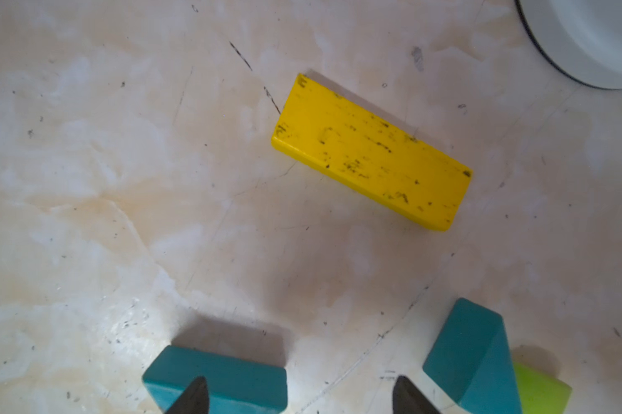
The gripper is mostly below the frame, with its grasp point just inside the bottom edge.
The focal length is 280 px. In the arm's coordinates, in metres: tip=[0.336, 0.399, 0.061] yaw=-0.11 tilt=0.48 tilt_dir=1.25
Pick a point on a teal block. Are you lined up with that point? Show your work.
Teal block: pixel (249, 398)
Going straight down, the gripper lands at: (286, 345)
Gap right in the image: about -0.018 m
Gap up in the image: about -0.013 m
Image right, in the arm's axes = (cos(yaw), sin(yaw)) = (cos(-0.11), sin(-0.11)) = (0.994, -0.110)
Image up, in the arm's axes = (-sin(yaw), cos(yaw)) = (0.110, 0.994)
Move = gap right * image right + gap up * image up = -0.018 * (0.994, -0.110) + (-0.013) * (0.110, 0.994) = (-0.019, -0.011) m
Goal = tip + move = (0.336, 0.399) + (-0.019, -0.011) = (0.317, 0.388) m
Distance to move = sqrt((-0.019)^2 + (-0.011)^2) = 0.022 m
Lined up (within 0.02 m)? 0.022 >= 0.02, so no
